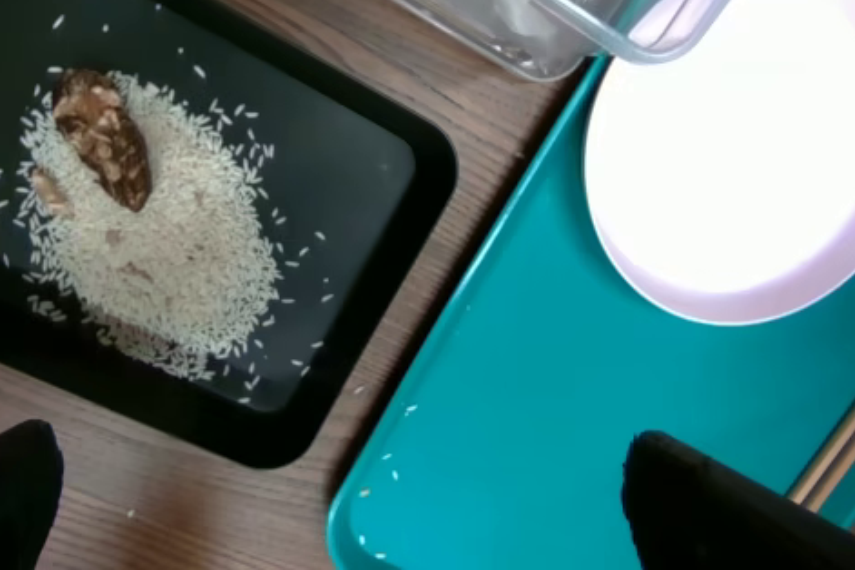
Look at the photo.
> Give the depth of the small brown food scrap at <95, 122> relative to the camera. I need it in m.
0.261 metres
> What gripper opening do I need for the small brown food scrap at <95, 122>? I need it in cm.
2.8 centimetres
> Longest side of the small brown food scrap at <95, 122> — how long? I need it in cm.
7.0 centimetres
